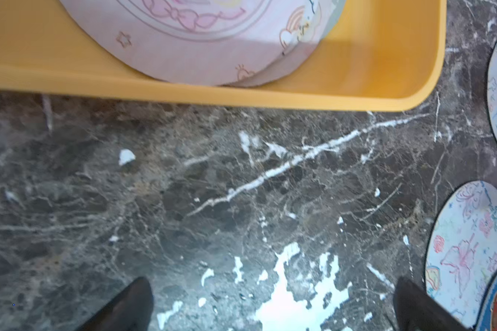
To point my fingers straight at the shallow yellow plastic storage box near (4, 39), up or down in my image? Up.
how much to nudge the hand left or right for the shallow yellow plastic storage box near (4, 39)
Give it in cm. Left 15.0 centimeters.
Tell me the along-axis distance from the gripper's tips to the shallow yellow plastic storage box near (4, 39). Give it in cm. 8.8 centimeters.
